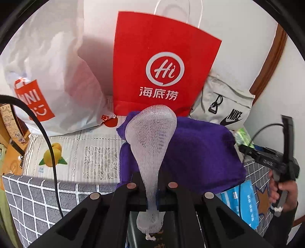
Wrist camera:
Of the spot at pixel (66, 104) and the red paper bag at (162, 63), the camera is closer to the spot at pixel (66, 104).
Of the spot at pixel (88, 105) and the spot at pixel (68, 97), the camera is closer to the spot at pixel (68, 97).
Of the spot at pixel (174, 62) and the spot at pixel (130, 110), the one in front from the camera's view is the spot at pixel (174, 62).
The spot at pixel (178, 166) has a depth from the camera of 26.1 cm.
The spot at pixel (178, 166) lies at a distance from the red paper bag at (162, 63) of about 23.2 cm.
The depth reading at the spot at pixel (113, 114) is 32.1 cm.
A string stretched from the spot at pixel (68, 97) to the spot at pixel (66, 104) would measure 1.5 cm.
